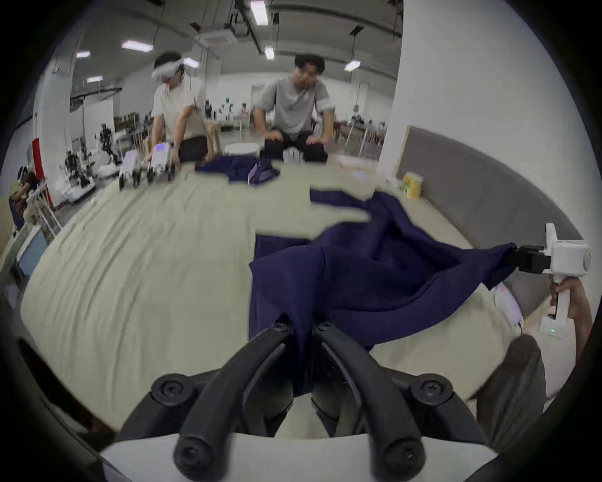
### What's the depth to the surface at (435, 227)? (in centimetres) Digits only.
59.4

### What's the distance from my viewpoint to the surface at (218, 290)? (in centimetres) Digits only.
29.6

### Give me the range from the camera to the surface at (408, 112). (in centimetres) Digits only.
92.8

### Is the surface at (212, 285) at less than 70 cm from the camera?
yes

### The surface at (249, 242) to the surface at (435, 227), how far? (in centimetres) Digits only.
69.9

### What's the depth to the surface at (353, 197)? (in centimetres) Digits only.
59.7

